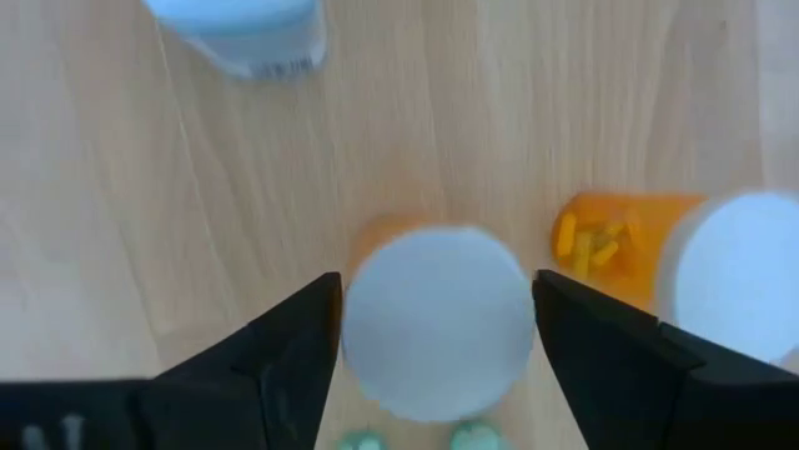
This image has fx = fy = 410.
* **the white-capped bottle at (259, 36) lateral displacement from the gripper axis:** left 43 millimetres
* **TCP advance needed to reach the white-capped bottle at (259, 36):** 9 millimetres
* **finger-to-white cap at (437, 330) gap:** 21 millimetres
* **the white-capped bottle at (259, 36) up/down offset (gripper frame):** up 63 millimetres
